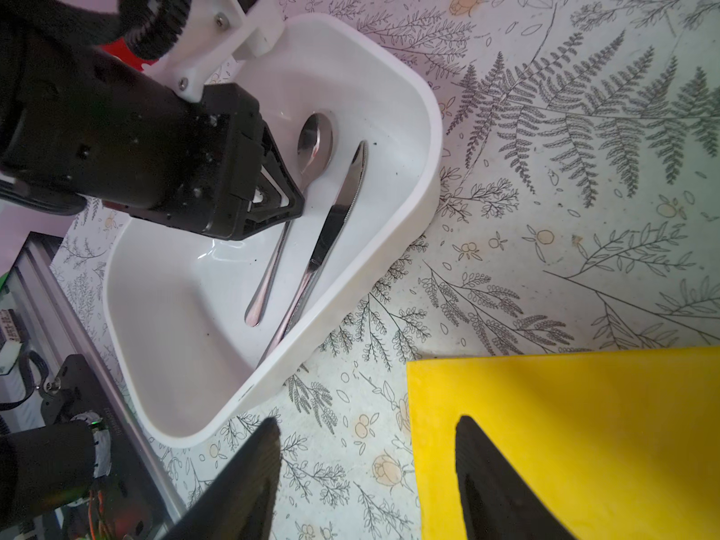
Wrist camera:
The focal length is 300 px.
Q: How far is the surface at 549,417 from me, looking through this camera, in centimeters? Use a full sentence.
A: The distance between the lens and the surface at 549,417 is 15.6 cm.
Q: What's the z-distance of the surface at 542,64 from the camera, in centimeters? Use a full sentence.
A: The picture puts the surface at 542,64 at a depth of 18.7 cm.
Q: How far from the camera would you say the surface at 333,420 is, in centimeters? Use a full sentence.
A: The camera is separated from the surface at 333,420 by 20.7 cm.
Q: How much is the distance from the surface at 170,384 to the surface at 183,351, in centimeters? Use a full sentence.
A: A straight line from the surface at 170,384 to the surface at 183,351 would be 3.0 cm long.
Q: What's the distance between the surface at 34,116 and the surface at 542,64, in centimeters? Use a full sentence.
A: Measured point to point, the surface at 34,116 and the surface at 542,64 are 24.9 cm apart.
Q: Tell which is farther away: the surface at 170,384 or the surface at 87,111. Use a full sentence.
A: Measured from the camera, the farther of the surface at 170,384 and the surface at 87,111 is the surface at 170,384.
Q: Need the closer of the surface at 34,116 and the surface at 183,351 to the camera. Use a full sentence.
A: Looking at the surface at 34,116 and the surface at 183,351, the camera sits closer to the surface at 34,116.
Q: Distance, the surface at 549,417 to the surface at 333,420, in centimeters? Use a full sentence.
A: In the real scene, the surface at 549,417 and the surface at 333,420 are separated by 12.9 cm, point to point.
